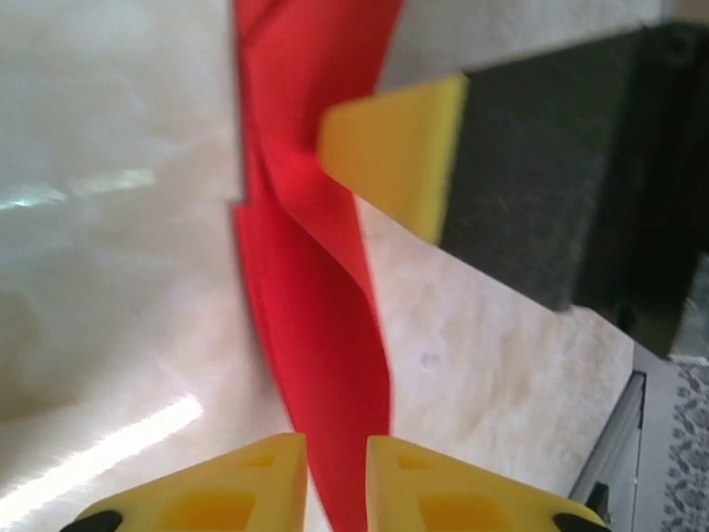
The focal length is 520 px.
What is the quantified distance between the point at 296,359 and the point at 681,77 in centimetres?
10.4

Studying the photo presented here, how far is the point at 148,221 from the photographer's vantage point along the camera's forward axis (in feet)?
0.346

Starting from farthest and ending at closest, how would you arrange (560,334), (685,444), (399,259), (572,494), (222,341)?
(685,444) → (572,494) → (560,334) → (399,259) → (222,341)

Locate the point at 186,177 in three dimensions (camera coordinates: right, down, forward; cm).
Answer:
(-3.6, -1.9, 11.1)

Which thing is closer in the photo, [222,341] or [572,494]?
[222,341]

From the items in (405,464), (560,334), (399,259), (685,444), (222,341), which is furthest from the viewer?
(685,444)

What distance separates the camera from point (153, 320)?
0.109 metres

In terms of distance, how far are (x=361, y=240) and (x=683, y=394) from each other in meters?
0.666

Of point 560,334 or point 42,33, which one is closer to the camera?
point 42,33

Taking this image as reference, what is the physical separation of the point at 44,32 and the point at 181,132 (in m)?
0.030

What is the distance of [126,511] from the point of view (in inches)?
2.45

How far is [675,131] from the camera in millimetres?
101

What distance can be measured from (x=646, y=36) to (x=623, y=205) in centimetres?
3.1

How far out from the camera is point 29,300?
89mm

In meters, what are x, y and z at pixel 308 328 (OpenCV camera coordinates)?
(-0.012, 0.016, 0.137)

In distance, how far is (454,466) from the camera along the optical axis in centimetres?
7.7

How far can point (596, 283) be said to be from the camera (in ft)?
0.366

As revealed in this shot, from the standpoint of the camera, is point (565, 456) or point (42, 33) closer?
point (42, 33)

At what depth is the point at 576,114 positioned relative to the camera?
0.326 ft

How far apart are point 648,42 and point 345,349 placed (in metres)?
0.097

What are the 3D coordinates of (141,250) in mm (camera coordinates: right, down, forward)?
(-44, -3, 105)

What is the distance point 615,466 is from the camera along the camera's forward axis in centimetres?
57.9

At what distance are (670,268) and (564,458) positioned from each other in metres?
0.345
